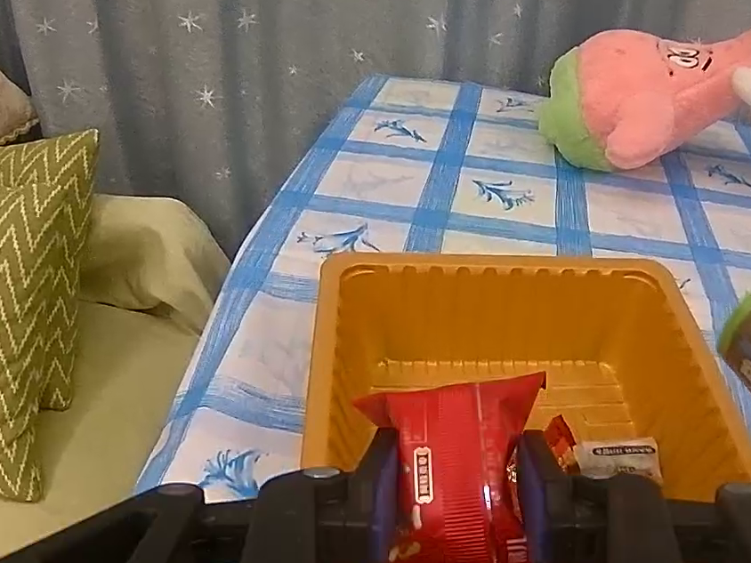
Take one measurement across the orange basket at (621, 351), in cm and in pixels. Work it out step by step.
Real size ≈ 21.4 cm
Edge pixels: (312, 348), (724, 384)
Size in pixels = √((724 − 312)² + (384 − 348)²) = 414 px
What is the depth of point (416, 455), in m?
0.14
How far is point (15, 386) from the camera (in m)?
0.62
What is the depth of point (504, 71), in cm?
82.9
